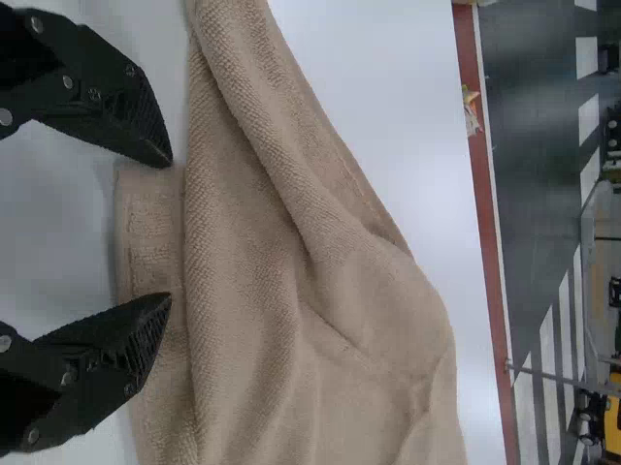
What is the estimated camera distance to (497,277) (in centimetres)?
299.1

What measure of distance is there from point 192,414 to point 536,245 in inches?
170.83

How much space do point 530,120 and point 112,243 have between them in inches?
165.03

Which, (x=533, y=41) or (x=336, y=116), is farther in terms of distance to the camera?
(x=533, y=41)

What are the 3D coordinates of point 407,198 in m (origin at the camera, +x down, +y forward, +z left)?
(-0.030, 0.375, -0.096)

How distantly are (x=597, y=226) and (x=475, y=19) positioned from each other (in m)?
4.997

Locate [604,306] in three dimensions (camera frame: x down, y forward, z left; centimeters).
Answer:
(149.9, 723.9, -566.6)

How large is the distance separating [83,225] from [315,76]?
0.614 ft

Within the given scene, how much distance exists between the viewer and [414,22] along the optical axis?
0.376m

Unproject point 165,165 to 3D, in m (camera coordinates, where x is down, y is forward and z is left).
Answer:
(-0.032, 0.191, 0.073)

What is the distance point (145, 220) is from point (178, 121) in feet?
0.187

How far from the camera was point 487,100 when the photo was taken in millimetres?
2766

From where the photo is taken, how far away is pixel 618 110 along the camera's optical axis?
8.054 meters

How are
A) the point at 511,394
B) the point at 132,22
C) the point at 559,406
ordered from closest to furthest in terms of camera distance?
1. the point at 132,22
2. the point at 511,394
3. the point at 559,406

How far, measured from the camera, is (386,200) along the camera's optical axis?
13.80 inches

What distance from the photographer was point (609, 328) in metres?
7.703

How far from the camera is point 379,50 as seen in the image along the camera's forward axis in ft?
1.100

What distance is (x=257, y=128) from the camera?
0.208 metres

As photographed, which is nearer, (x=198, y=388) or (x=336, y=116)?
(x=198, y=388)

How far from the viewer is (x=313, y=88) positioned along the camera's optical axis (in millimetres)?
278

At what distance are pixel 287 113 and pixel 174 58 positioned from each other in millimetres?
69

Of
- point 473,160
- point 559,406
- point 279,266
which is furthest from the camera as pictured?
point 559,406

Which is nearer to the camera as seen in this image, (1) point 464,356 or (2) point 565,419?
(1) point 464,356
